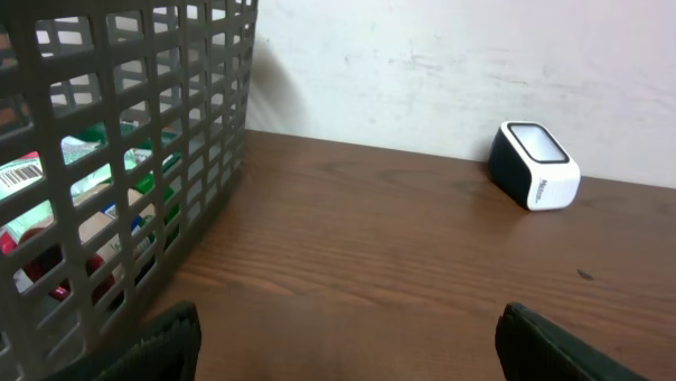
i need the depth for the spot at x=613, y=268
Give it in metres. about 0.402 metres
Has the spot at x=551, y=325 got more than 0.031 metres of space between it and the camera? yes
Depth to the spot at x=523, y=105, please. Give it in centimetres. about 56.6 centimetres
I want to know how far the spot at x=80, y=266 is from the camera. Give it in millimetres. about 183 millimetres
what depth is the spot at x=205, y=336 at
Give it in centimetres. about 27.3 centimetres
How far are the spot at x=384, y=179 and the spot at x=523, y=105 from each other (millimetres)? about 259 millimetres
